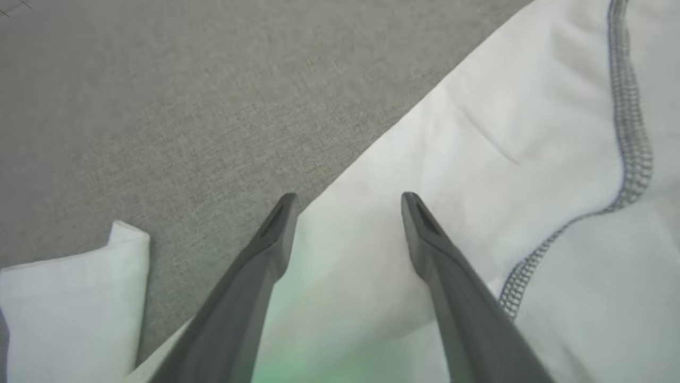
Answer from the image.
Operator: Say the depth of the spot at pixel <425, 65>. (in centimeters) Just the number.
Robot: 12.2
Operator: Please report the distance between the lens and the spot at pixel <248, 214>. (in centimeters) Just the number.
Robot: 11.2
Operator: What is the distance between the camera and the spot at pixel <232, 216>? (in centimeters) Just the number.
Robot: 11.2
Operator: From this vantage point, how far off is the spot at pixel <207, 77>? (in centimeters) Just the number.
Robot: 13.0
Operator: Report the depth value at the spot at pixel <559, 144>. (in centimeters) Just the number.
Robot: 10.2
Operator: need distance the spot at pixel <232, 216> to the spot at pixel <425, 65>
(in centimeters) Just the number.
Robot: 11.3
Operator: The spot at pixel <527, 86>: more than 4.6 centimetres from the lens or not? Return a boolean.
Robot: True
